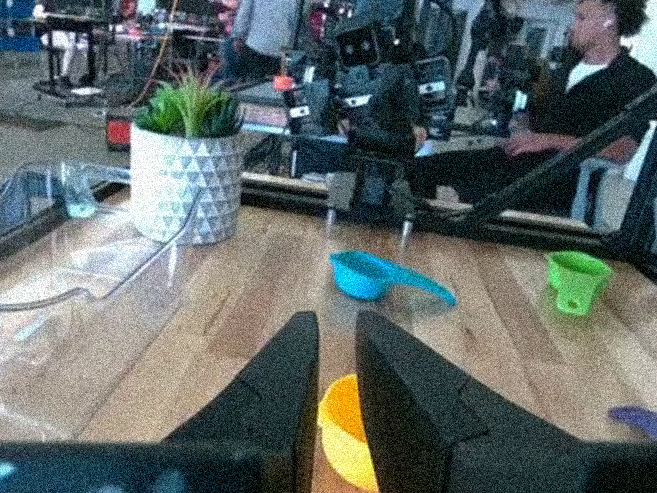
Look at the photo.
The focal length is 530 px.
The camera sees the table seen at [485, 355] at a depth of 46.7 cm.
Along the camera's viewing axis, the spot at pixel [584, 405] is 41.8 cm out.
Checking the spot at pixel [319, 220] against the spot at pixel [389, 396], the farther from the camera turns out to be the spot at pixel [319, 220].
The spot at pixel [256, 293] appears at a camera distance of 51.5 cm.
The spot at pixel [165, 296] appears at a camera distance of 48.6 cm.
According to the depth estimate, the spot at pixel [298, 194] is 81.3 cm from the camera.
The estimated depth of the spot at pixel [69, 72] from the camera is 462.8 cm.
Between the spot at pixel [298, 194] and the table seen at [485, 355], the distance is 42.8 cm.
